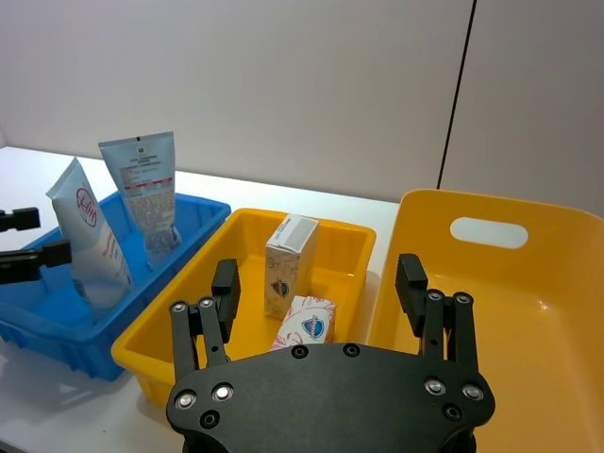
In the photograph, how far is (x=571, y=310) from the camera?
37.9cm

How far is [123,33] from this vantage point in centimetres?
59.7

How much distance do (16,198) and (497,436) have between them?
2.506 ft

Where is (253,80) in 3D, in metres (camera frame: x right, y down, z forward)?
(-0.077, -0.222, 0.567)

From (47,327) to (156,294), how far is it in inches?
3.60

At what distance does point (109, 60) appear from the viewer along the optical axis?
0.633m

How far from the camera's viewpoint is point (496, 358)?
35.3 centimetres

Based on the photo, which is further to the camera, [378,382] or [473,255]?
[473,255]

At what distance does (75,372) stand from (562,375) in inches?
17.92

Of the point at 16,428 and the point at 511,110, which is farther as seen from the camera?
the point at 511,110

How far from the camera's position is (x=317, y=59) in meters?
0.518

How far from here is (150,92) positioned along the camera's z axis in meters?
0.641

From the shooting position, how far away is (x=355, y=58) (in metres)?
0.501

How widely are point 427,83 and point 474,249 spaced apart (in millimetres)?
226

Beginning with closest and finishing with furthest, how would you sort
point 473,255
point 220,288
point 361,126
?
point 220,288 → point 473,255 → point 361,126

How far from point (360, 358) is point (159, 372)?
207mm

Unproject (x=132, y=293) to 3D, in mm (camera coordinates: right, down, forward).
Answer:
(-158, 63, 340)

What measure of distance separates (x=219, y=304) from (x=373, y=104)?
442 millimetres

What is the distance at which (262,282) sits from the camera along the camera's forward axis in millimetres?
440

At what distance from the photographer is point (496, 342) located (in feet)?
1.209

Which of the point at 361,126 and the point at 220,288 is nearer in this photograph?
the point at 220,288

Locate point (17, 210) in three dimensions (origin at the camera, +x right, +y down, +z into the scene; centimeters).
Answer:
(-24.8, -1.2, 31.8)

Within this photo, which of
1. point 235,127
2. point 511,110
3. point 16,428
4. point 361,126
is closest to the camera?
point 16,428
